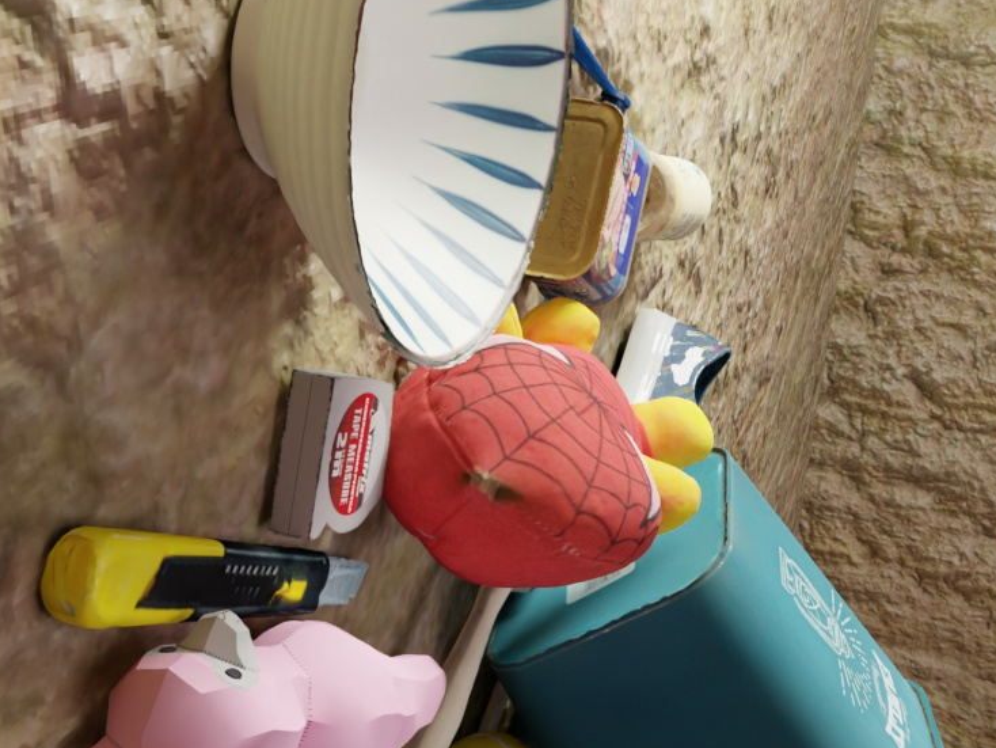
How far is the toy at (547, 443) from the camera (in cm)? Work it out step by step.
Opposite edges: (389, 443), (714, 443)
Actual span ≈ 14.9 cm
Apparent span = 714 − 389 = 325 px
Focal length ≈ 1250 px
Distance from the camera = focal length × actual span ÷ apparent span = 1250 × 14.9 ÷ 325 = 57.3 cm
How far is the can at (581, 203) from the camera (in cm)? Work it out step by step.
Opposite edges: (613, 104), (566, 297)
Actual span ≈ 10.5 cm
Apparent span = √((613 − 566)² + (297 − 104)²) = 199 px
Distance from the camera = focal length × actual span ÷ apparent span = 1250 × 10.5 ÷ 199 = 66.0 cm
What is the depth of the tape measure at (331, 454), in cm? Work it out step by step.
Opposite edges: (337, 373), (313, 539)
Actual span ≈ 6.4 cm
Apparent span = √((337 − 313)² + (539 − 373)²) = 168 px
Distance from the camera = focal length × actual span ÷ apparent span = 1250 × 6.4 ÷ 168 = 47.6 cm
